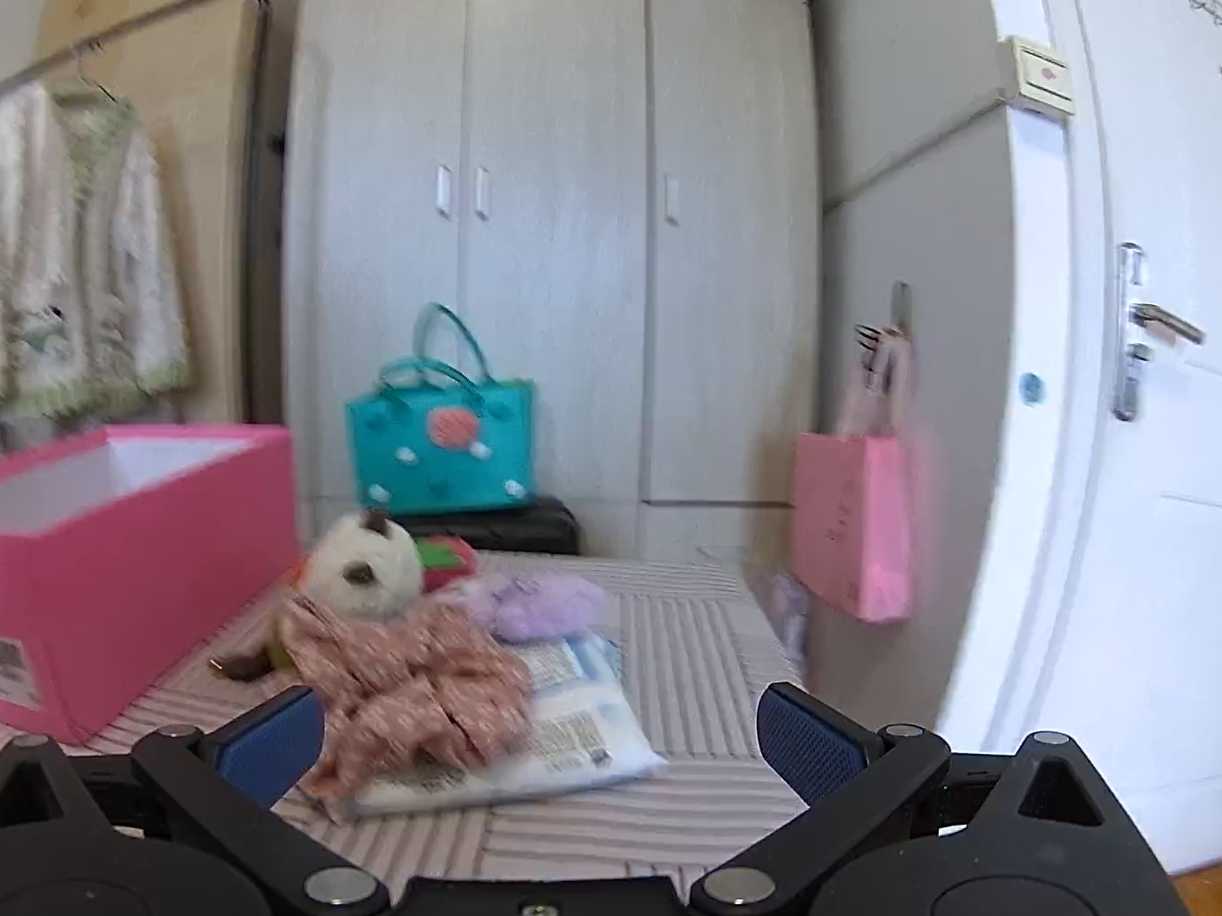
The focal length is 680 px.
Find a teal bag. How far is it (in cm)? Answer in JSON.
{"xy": [439, 441], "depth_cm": 108.5}
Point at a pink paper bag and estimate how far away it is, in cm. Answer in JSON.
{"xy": [852, 481], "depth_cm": 93.3}
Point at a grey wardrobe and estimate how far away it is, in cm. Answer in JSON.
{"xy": [559, 138], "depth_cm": 111.5}
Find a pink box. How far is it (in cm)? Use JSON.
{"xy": [57, 576], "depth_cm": 25.3}
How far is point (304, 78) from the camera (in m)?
1.059
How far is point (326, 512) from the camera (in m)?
1.322
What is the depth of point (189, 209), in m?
1.218
